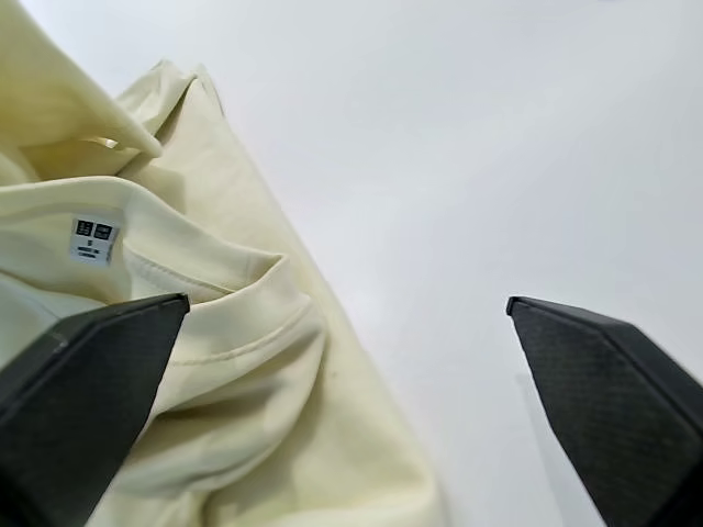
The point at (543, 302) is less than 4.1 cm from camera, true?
No.
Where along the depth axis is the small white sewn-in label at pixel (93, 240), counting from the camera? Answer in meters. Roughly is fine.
0.14 m.
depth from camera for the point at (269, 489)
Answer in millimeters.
108 mm.
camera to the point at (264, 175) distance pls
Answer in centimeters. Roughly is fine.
19 cm.
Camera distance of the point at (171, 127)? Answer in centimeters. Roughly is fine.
21 cm.
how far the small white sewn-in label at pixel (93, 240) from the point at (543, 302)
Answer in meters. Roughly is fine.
0.17 m.
